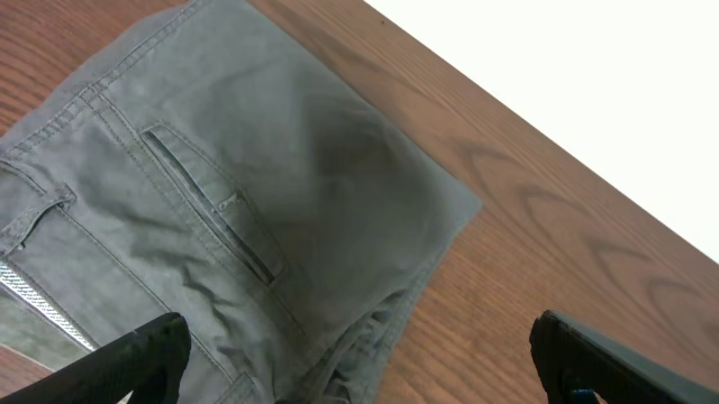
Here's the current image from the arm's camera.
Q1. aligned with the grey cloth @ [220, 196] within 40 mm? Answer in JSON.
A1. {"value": false}

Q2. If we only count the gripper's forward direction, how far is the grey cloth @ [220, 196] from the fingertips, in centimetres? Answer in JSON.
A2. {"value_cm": 15}

